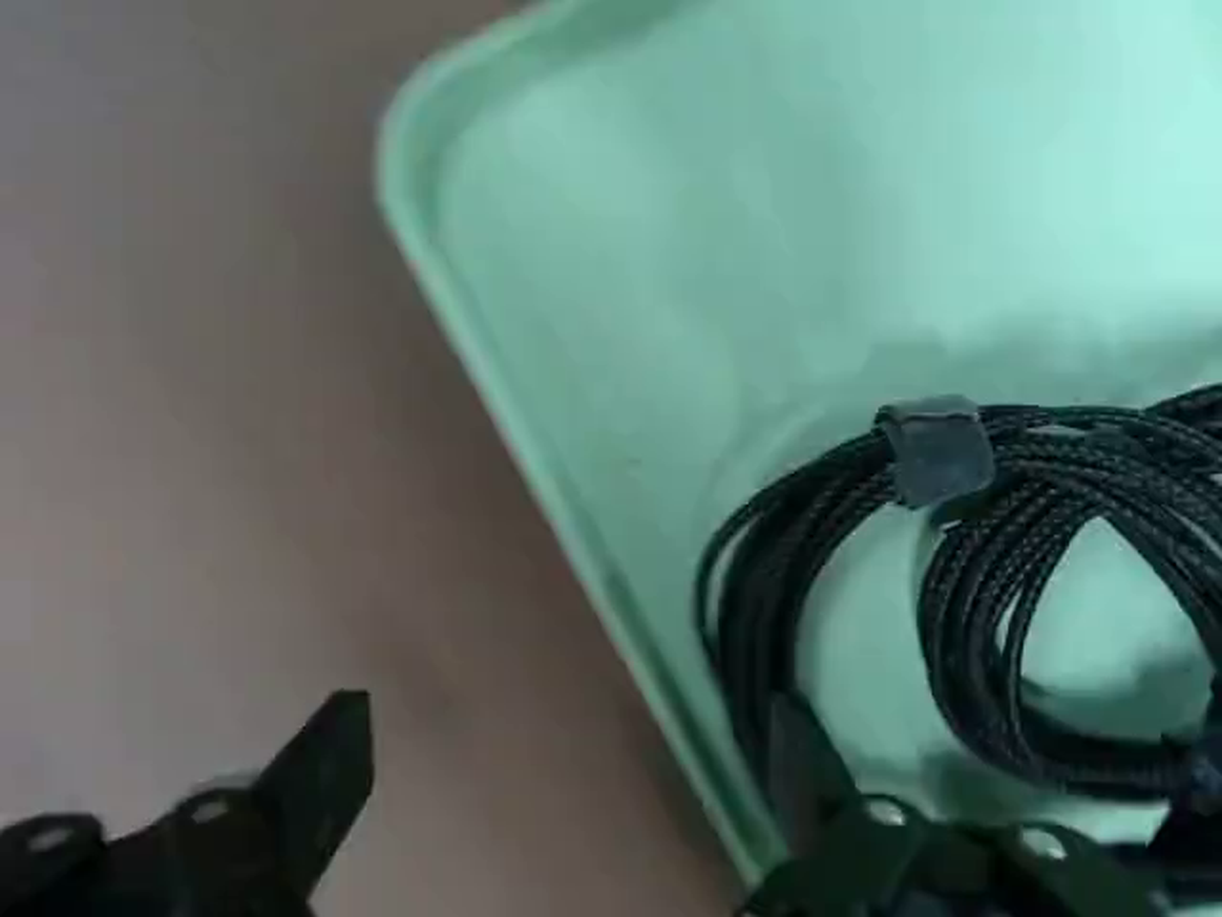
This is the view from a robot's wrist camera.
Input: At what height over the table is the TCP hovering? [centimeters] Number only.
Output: 6.9
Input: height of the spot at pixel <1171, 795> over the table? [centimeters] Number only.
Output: 2.2
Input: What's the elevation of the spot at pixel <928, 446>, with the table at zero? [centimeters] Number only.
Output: 2.5
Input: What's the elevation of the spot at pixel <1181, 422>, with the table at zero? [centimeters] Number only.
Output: 1.6
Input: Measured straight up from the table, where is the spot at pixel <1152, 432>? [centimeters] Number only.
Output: 1.7
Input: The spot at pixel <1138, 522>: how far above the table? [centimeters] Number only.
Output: 1.8
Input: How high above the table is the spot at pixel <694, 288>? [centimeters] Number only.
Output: 0.0
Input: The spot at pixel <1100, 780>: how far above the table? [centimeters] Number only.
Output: 1.9
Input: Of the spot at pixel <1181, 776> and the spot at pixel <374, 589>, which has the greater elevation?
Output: spot at pixel <1181, 776>
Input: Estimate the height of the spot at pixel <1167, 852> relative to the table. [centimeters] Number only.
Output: 2.8
